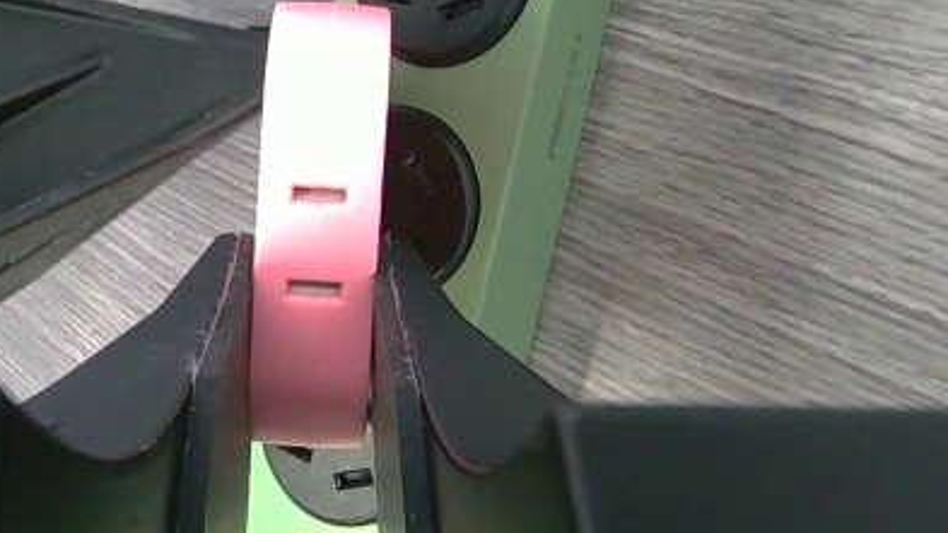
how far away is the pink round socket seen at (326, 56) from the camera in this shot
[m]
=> 0.126 meters
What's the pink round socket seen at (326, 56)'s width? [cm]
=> 1.7 centimeters
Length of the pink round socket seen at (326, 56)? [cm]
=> 5.9 centimeters
